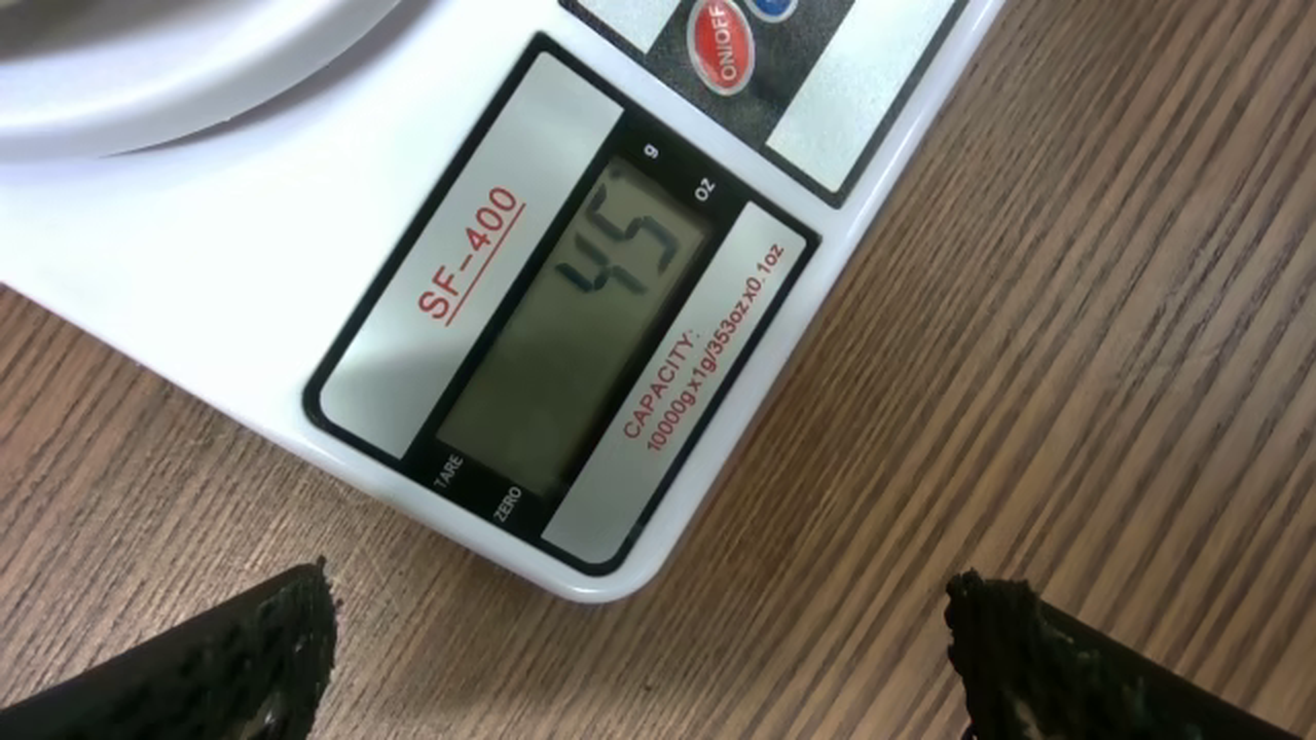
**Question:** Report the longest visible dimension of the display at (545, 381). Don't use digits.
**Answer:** two inches

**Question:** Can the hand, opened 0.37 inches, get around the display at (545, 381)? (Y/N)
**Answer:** N

